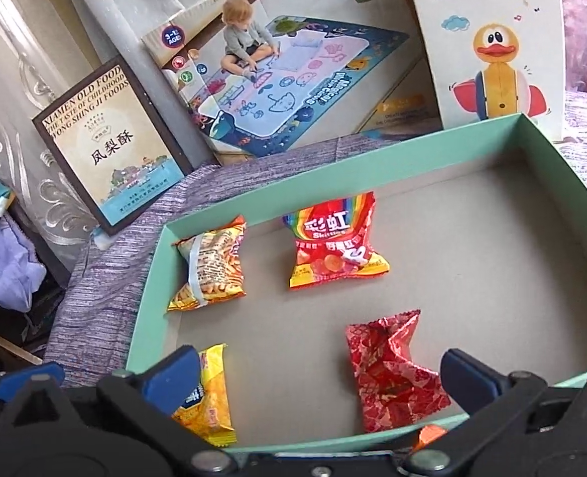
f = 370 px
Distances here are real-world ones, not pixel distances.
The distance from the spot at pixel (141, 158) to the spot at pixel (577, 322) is 54.9 cm.
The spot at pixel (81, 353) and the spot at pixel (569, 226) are 51.1 cm apart.
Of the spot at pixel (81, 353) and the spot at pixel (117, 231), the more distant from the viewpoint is the spot at pixel (117, 231).
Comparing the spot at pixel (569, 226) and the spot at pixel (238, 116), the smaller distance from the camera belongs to the spot at pixel (569, 226).
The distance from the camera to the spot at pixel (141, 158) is 50.9 cm.
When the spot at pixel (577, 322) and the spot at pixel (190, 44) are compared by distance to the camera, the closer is the spot at pixel (577, 322).
